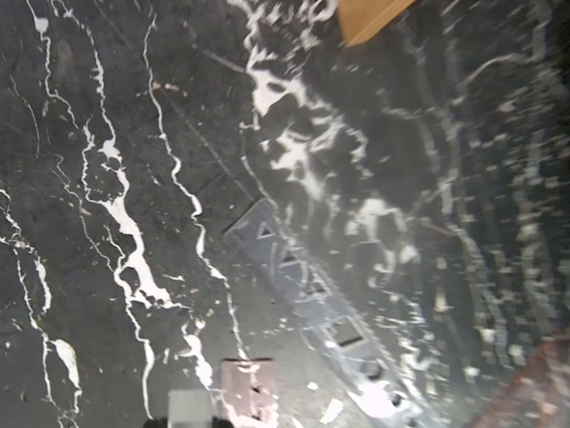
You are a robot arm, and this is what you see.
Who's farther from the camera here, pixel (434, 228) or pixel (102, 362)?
Pixel (434, 228).

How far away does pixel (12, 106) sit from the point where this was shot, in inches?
About 6.7 in.

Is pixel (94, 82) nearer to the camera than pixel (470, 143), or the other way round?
Pixel (94, 82).

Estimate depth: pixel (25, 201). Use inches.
About 6.9 in.

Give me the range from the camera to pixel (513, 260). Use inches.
About 9.8 in.

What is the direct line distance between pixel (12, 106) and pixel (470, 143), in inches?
About 9.6 in.

